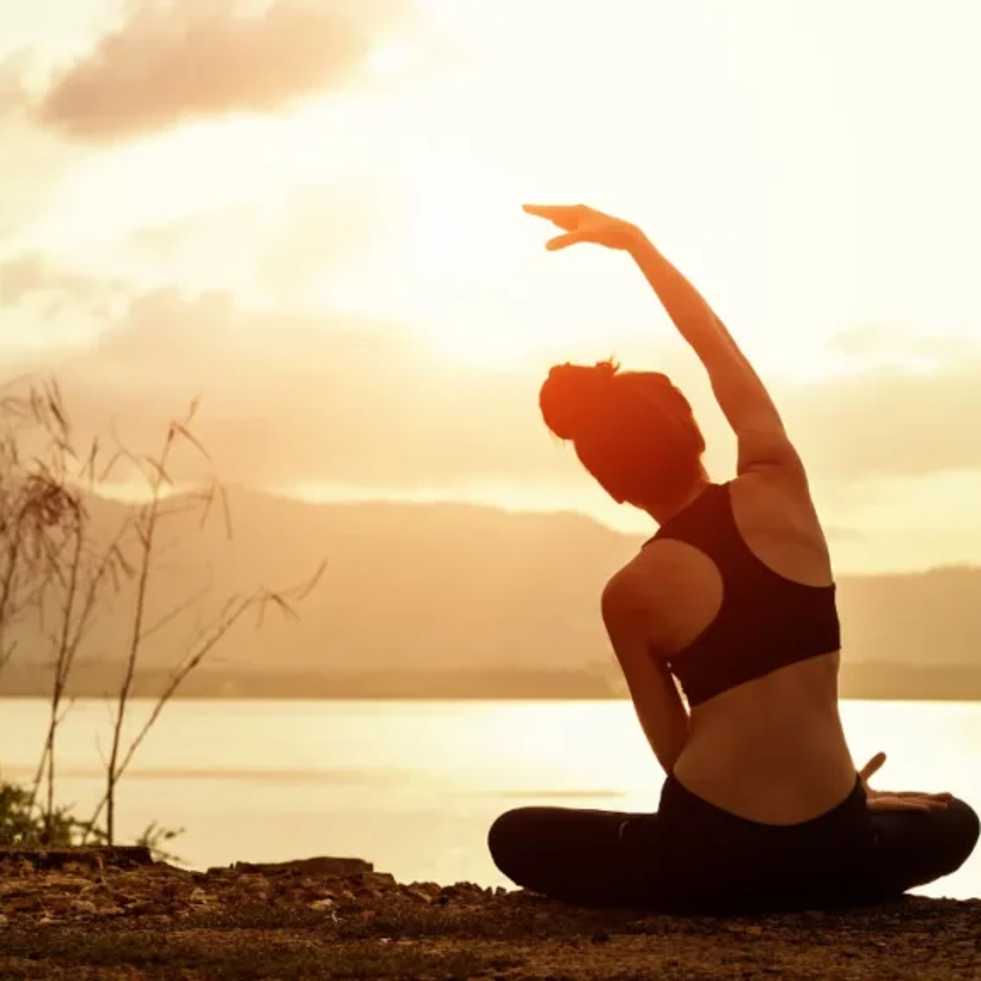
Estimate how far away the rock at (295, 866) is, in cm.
471.1
